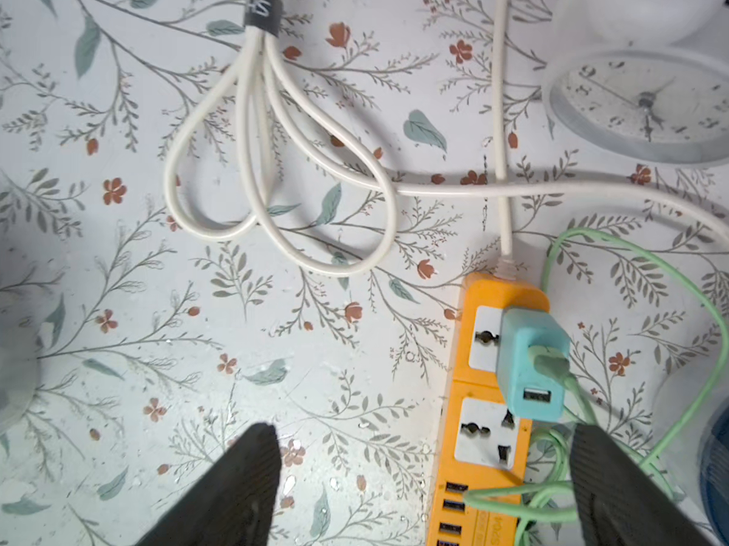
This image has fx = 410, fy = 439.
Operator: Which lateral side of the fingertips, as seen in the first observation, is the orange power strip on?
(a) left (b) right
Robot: b
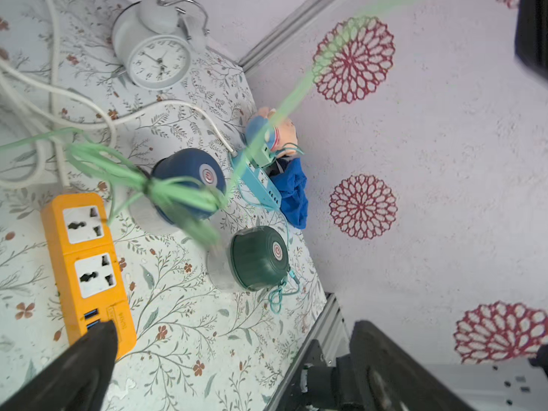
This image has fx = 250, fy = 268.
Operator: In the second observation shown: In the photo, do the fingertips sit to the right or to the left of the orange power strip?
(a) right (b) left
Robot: a
